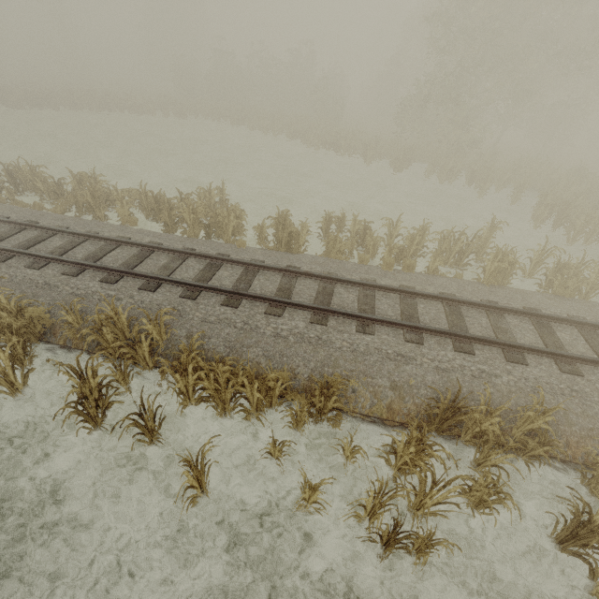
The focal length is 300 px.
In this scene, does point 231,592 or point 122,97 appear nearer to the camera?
point 231,592

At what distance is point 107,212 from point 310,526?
49.6 feet

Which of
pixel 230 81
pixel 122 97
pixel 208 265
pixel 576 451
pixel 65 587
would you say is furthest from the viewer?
pixel 230 81

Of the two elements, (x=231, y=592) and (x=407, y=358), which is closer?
(x=231, y=592)

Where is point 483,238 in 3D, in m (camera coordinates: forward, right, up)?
(12.20, 7.49, 2.50)

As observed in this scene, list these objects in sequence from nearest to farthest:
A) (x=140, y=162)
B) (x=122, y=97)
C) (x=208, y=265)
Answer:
(x=208, y=265) → (x=140, y=162) → (x=122, y=97)

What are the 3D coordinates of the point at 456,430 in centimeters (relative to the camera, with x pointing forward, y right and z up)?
(595, 311, -259)

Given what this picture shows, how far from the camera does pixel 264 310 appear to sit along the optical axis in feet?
26.6

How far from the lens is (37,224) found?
10.4 m

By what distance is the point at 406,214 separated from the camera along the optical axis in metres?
16.8

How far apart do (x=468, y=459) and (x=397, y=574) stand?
2667 mm

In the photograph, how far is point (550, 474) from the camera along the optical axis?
6145 millimetres

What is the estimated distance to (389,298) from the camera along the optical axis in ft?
29.3

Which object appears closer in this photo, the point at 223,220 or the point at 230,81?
the point at 223,220

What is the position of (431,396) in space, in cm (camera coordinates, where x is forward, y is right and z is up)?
(657, 291, -213)

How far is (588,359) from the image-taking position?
7.25 m

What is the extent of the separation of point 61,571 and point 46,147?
28.6 m

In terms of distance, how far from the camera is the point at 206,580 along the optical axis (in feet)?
15.3

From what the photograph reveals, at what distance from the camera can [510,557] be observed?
16.9 ft

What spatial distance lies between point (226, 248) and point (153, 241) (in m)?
2.44

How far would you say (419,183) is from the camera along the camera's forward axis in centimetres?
2108

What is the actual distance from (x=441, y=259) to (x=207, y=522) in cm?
1037
